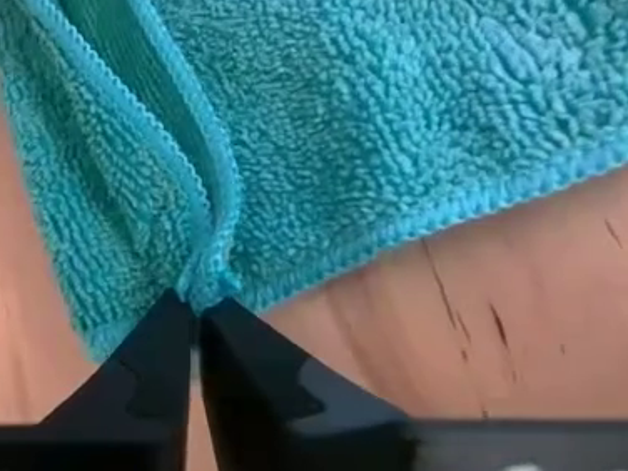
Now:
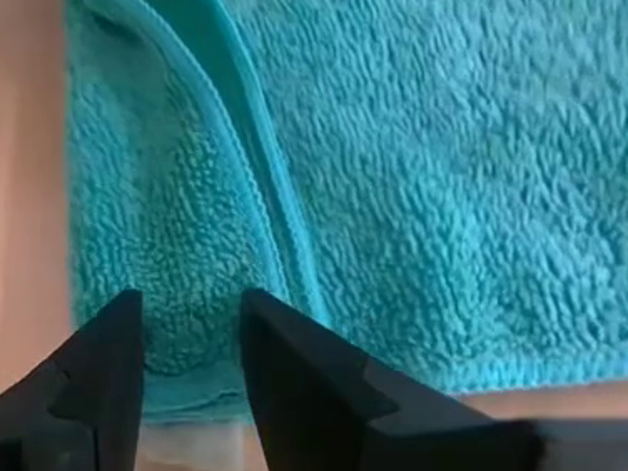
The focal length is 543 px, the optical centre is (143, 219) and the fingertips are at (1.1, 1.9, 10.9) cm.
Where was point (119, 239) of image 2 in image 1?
[68, 197]
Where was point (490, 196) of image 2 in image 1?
[427, 8]
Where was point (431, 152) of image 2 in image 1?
out of view
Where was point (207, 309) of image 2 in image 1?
[153, 249]
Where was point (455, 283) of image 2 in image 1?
[394, 118]
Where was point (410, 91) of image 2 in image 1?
out of view
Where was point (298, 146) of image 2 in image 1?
[211, 27]
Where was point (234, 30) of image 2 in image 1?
out of view
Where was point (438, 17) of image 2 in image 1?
out of view
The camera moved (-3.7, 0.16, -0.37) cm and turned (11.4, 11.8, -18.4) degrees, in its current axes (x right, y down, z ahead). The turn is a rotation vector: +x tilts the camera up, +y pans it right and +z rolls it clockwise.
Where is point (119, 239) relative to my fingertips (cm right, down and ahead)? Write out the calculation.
In image 1: (68, 197)
Lens distortion: small
Without the rotation = (68, 197) rotated by (-11.4, -11.8, 18.4) degrees = (-57, 263)
Shift in x = -57 − 119 = -176 px
Pixels from centre = -57 − 143 = -200 px
Depth = (focal length × move right − pixels from centre × move ahead) / shift = (543 × (-3.7) − (-200) × (-0.37)) / (-176) = (-2009.1 − 74) / (-176) = -2083.1 / (-176) = 11.8 cm
Right of the camera = (x − centre x) × depth / focal length = (119 − 143) × 11.8 / 543 = -0.5 cm
Down from the camera = (y − centre y) × depth / focal length = (239 − 219) × 11.8 / 543 = 0.4 cm
From the fingertips = (right, down, depth) − fingertips = (-0.5, 0.4, 11.8) − (1.1, 1.9, 10.9) = (-1.6, -1.5, 0.9) cm
Between the fingers? maybe
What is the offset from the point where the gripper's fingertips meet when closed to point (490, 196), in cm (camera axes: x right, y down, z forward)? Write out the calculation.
In image 1: (427, 8)
Lens distortion: small
Without the rotation = (427, 8) rotated by (-11.4, -11.8, 18.4) degrees = (319, 206)
Shift in x = 319 − 490 = -171 px
Pixels from centre = 319 − 143 = 176 px
Depth = (focal length × move right − pixels from centre × move ahead) / shift = (543 × (-3.7) − 176 × (-0.37)) / (-171) = (-2009.1 − (-65.12)) / (-171) = -1943.98 / (-171) = 11.4 cm
Right of the camera = (x − centre x) × depth / focal length = (490 − 143) × 11.4 / 543 = 7.3 cm
Down from the camera = (y − centre y) × depth / focal length = (196 − 219) × 11.4 / 543 = -0.5 cm
From the fingertips = (right, down, depth) − fingertips = (7.3, -0.5, 11.4) − (1.1, 1.9, 10.9) = (6.2, -2.4, 0.5) cm
Between the fingers? no
